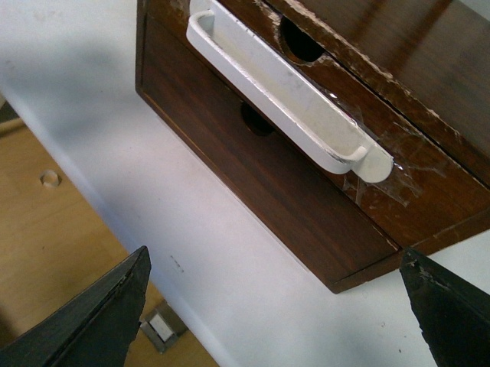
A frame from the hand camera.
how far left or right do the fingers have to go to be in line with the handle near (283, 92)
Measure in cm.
right by 2 cm
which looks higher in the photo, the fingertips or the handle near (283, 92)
the handle near (283, 92)
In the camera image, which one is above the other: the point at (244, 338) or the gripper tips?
the gripper tips
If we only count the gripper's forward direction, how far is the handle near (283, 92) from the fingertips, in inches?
roughly 6 in
